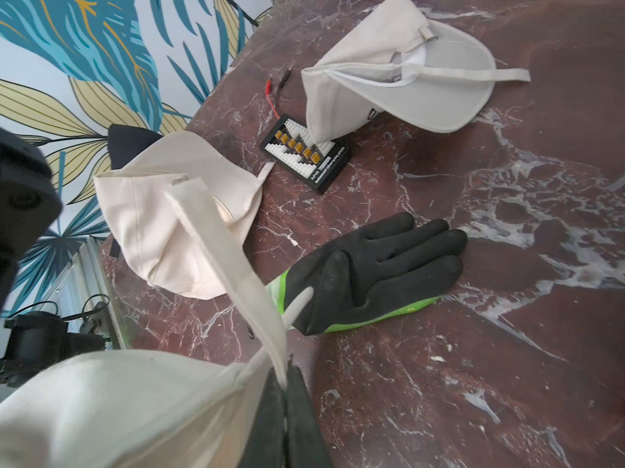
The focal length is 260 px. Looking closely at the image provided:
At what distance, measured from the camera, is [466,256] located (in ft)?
0.889

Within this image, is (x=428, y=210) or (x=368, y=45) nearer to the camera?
(x=428, y=210)

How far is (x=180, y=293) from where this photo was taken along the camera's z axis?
1.230ft

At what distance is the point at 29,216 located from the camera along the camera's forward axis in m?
0.077

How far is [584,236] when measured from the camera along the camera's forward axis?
0.245 metres

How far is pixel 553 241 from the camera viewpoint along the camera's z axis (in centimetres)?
25.1

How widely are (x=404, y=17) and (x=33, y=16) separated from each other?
1.922 feet

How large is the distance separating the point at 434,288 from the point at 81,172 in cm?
70.0

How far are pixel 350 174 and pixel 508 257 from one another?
18.3cm

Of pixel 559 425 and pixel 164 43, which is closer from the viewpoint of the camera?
pixel 559 425

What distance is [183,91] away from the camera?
1.959 feet

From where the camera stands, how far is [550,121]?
283 mm

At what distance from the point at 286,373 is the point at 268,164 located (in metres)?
0.365

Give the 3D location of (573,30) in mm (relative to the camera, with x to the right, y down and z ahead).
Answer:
(268, -197, 304)

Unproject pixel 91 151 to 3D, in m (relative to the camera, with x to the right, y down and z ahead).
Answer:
(-0.483, -0.170, 0.519)

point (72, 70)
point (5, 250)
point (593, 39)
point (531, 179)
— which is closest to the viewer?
point (5, 250)

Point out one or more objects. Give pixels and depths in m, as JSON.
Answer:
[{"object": "small black board", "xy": [305, 156], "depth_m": 0.377}]

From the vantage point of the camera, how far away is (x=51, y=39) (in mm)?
405
